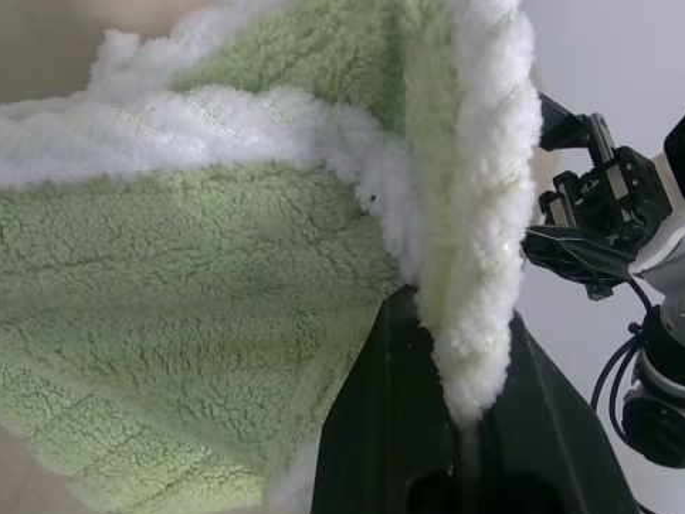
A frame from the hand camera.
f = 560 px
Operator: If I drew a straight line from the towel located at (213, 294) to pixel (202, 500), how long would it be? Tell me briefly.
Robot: ~0.064 m
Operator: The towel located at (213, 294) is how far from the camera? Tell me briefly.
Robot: The camera is 0.102 m from the towel located at (213, 294).
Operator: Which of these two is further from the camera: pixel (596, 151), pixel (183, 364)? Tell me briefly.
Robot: Farther: pixel (596, 151)
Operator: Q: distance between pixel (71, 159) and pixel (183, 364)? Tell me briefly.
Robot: They're about 0.043 m apart.
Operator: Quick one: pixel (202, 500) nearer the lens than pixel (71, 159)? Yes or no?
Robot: No.
